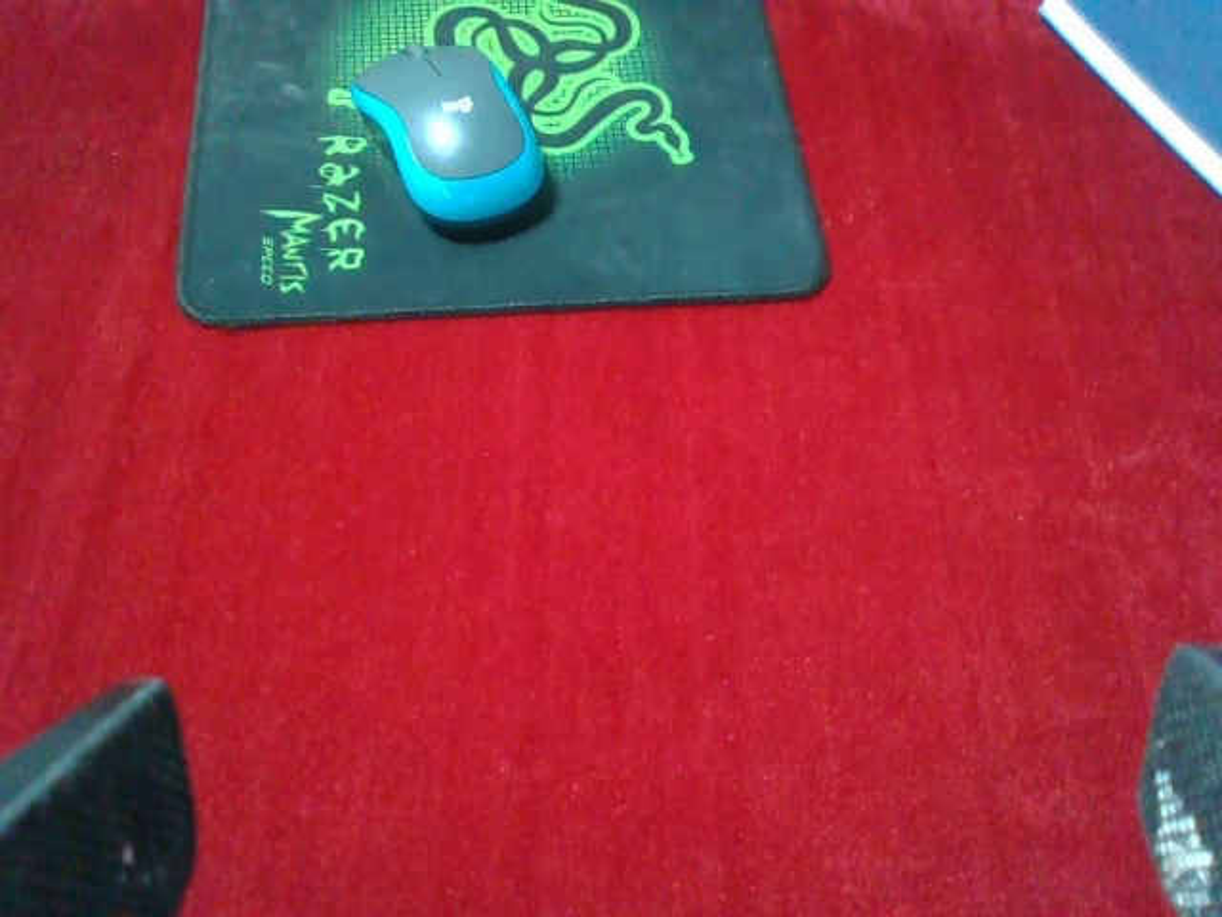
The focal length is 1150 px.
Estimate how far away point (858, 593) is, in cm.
37.9
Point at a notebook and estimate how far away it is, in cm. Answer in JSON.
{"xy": [1156, 48], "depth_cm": 49.1}
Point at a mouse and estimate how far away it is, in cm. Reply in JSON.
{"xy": [451, 119], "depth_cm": 43.1}
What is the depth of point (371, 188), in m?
0.458
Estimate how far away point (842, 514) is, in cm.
39.4
